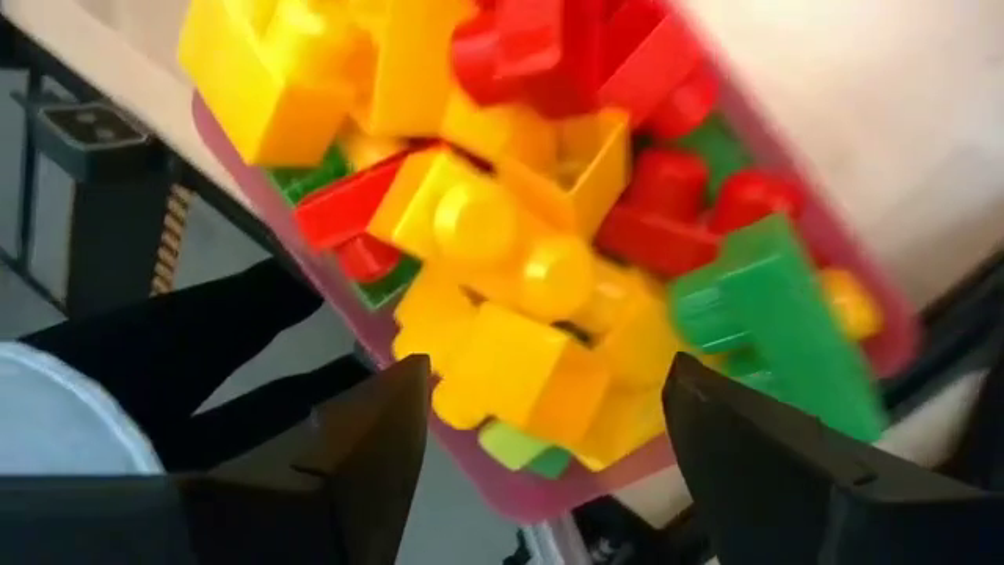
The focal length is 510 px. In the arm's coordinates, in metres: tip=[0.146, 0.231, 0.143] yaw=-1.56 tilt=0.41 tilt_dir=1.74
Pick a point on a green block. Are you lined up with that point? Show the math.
Green block: pixel (294, 181)
Where the gripper would land: (630, 243)
Offset right in the picture ≈ -0.141 m
Offset up in the picture ≈ 0.014 m
Picture right, in the arm's axes = (cos(yaw), sin(yaw)) = (cos(-1.56), sin(-1.56)) = (0.011, -1.000)
Picture up, in the arm's axes = (-sin(yaw), cos(yaw)) = (1.000, 0.011)
Move = offset right × picture right + offset up × picture up = -0.141 × (0.011, -1.000) + 0.014 × (1.000, 0.011) = (0.012, 0.141) m
Target = tip + move = (0.146, 0.231) + (0.012, 0.141) = (0.158, 0.372) m
Distance to move = √(0.012² + 0.141²) = 0.142 m
Lined up (within 0.02 m)? 0.142 ≥ 0.02, so no
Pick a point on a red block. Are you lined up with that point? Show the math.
Red block: pixel (758, 195)
Where the gripper would land: (630, 243)
Offset right in the picture ≈ 0.038 m
Offset up in the picture ≈ 0.022 m
Picture right, in the arm's axes = (cos(yaw), sin(yaw)) = (cos(-1.56), sin(-1.56)) = (0.011, -1.000)
Picture up, in the arm's axes = (-sin(yaw), cos(yaw)) = (1.000, 0.011)
Move = offset right × picture right + offset up × picture up = 0.038 × (0.011, -1.000) + 0.022 × (1.000, 0.011) = (0.022, -0.038) m
Target = tip + move = (0.146, 0.231) + (0.022, -0.038) = (0.168, 0.193) m
Distance to move = √(0.022² + (-0.038)²) = 0.044 m
Lined up (within 0.02 m)? 0.044 ≥ 0.02, so no
